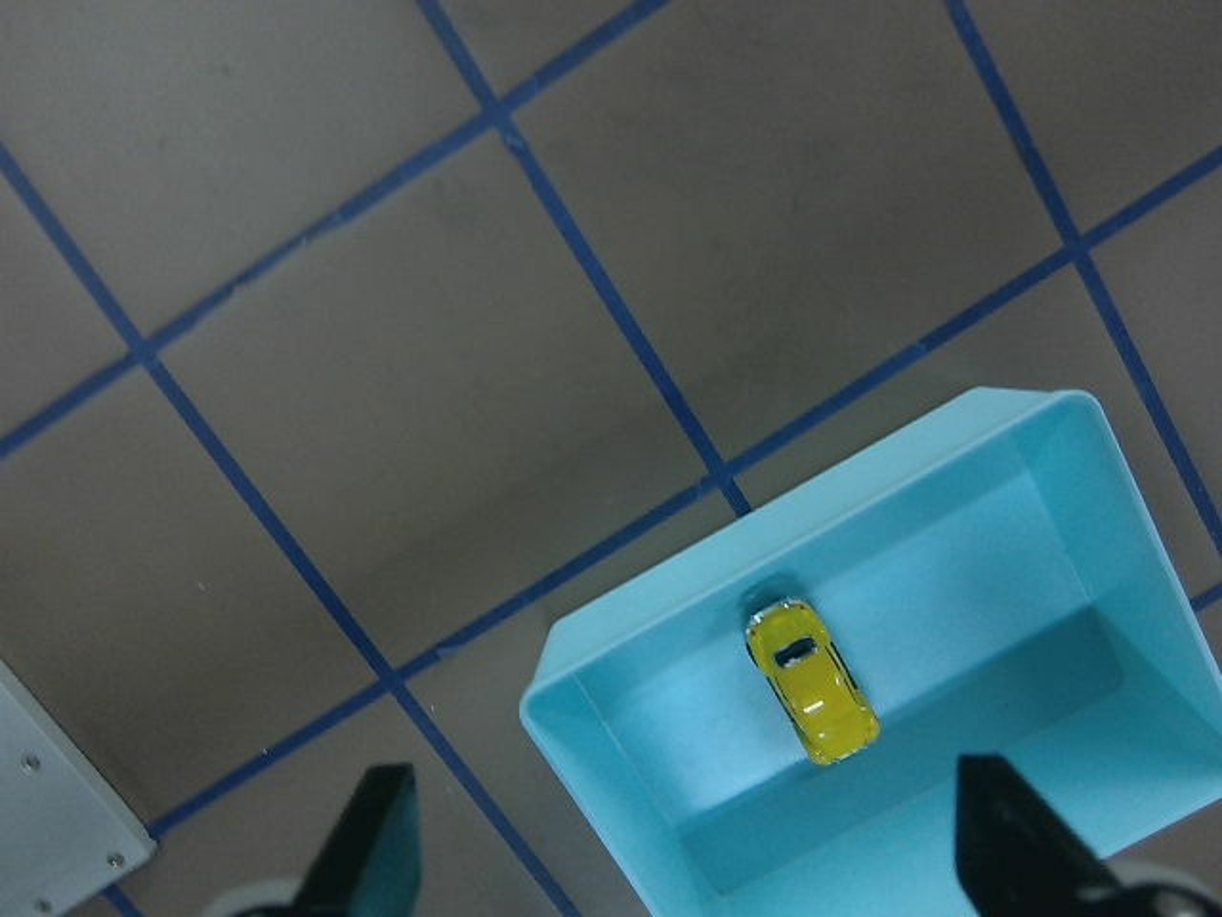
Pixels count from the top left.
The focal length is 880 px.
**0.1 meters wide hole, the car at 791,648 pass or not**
yes

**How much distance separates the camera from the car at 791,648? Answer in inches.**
20 inches

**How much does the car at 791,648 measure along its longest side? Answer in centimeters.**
11 centimeters

